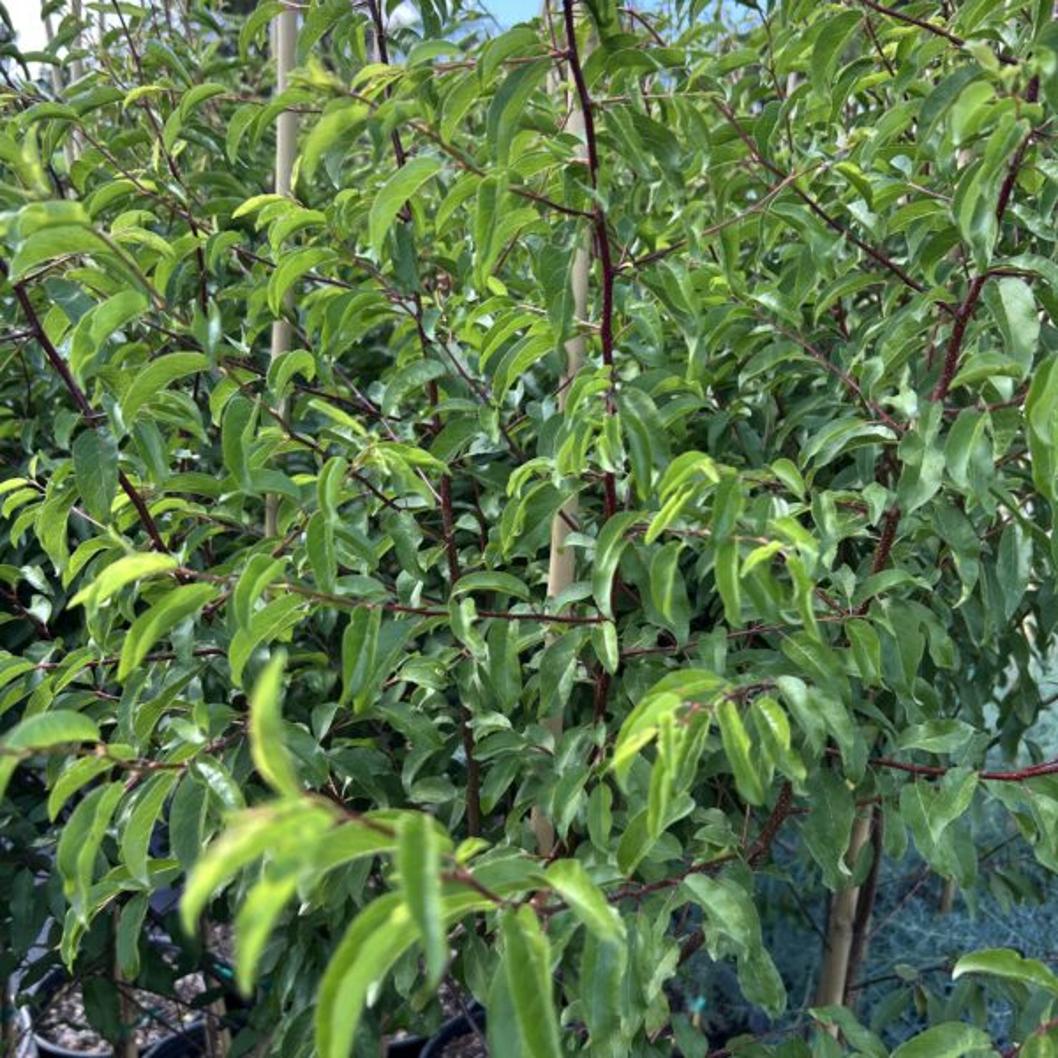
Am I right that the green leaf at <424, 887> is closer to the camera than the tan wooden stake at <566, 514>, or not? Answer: yes
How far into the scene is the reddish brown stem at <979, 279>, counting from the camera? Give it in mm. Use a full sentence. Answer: From the lens, the reddish brown stem at <979, 279> is about 1097 millimetres away.
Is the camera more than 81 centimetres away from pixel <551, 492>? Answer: yes
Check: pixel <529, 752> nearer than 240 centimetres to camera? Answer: yes
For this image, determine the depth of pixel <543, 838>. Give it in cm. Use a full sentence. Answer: In camera coordinates, pixel <543, 838> has a depth of 133.2 centimetres.
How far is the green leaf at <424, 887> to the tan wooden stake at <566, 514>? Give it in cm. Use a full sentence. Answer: The green leaf at <424, 887> and the tan wooden stake at <566, 514> sit about 55.4 centimetres from each other.
